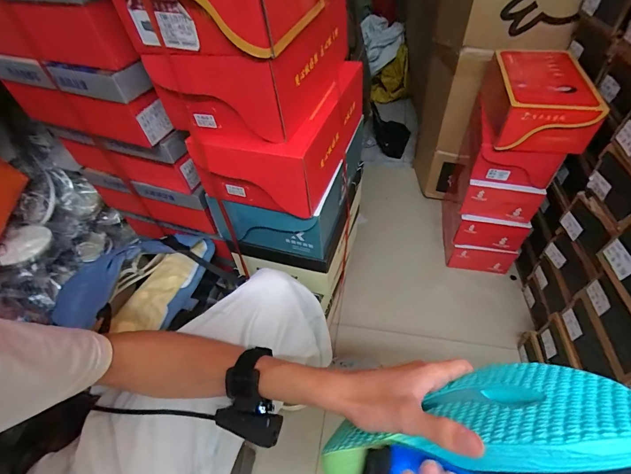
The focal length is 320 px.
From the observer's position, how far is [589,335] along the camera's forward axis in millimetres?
668

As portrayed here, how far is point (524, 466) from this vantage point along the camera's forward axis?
0.22 metres

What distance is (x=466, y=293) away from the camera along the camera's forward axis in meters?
1.14

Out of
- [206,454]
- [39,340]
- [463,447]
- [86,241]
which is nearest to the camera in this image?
[463,447]

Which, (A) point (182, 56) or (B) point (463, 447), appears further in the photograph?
(A) point (182, 56)

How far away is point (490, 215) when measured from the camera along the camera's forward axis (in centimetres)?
91.1

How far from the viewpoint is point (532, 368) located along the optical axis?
0.935 feet

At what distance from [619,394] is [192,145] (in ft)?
1.70

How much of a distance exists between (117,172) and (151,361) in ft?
1.47

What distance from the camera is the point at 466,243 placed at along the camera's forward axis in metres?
1.00

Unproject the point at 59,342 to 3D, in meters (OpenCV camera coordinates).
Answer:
(-0.233, 0.096, 0.295)

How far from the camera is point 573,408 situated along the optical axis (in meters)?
0.23

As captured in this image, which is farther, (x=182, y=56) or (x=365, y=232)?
(x=365, y=232)

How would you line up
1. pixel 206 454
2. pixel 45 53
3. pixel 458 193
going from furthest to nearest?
pixel 458 193 → pixel 45 53 → pixel 206 454

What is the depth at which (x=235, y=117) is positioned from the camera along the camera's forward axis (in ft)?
1.45

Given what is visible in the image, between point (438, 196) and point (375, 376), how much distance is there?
109.8cm

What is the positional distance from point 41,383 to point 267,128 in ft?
1.30

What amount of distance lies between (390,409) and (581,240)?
2.329 ft

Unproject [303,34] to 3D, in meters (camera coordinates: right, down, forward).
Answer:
(-0.015, -0.263, 0.421)

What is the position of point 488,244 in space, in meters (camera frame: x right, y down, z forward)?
(0.525, 0.024, 0.982)

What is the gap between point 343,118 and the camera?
0.55m

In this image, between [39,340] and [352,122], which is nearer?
[39,340]

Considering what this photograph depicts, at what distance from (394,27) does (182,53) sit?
4.932ft
